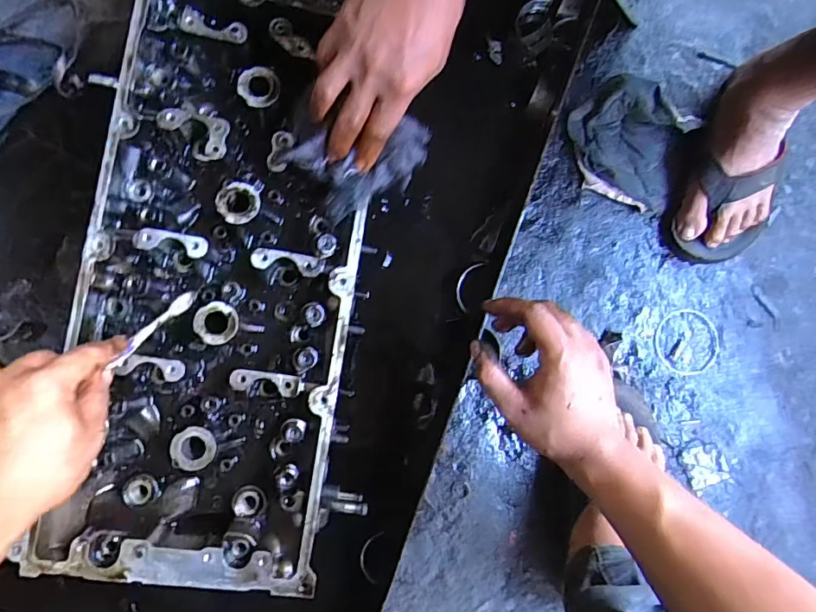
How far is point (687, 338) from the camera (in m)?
0.573
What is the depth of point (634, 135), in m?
0.549
